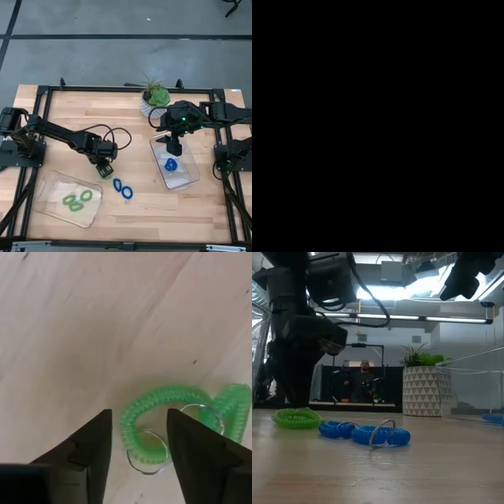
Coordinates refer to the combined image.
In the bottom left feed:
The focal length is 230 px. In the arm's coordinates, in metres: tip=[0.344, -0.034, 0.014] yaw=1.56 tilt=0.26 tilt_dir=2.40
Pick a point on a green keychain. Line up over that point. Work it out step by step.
Green keychain: pixel (208, 418)
Spot straight below the gripper: (127, 413)
Error right in the picture ≈ 0.042 m
Error up in the picture ≈ -0.003 m
Picture right, in the arm's axes = (cos(yaw), sin(yaw)) = (cos(1.56), sin(1.56)) = (0.011, 1.000)
Picture up, in the arm's axes = (-sin(yaw), cos(yaw)) = (-1.000, 0.011)
Move = error right × picture right + error up × picture up = 0.042 × (0.011, 1.000) + (-0.003) × (-1.000, 0.011) = (0.003, 0.042) m
New position = tip + move = (0.344, -0.034) + (0.003, 0.042) = (0.347, 0.008) m
Distance to move = √(0.003² + 0.042²) = 0.042 m
Lined up already (within 0.02 m)? 0.042 ≥ 0.02, so no
